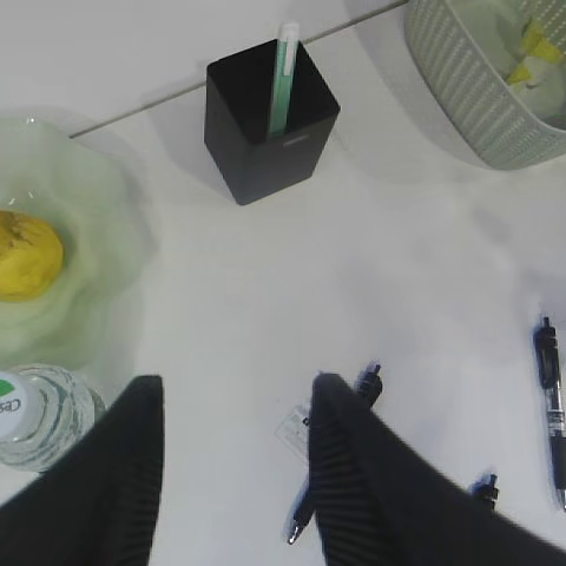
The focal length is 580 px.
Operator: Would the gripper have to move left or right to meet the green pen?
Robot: Right.
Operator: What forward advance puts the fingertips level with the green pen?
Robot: Around 35.1 cm.
